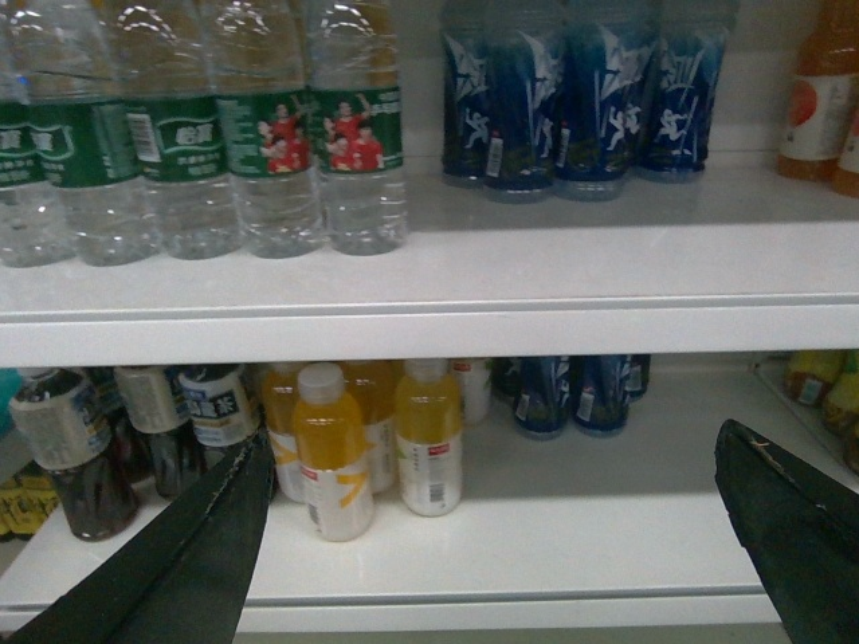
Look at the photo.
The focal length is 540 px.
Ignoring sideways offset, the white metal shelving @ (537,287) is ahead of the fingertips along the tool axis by 250mm.
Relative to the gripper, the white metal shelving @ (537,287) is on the right.
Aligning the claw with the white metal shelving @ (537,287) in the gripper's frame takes 56mm right and 85mm down.
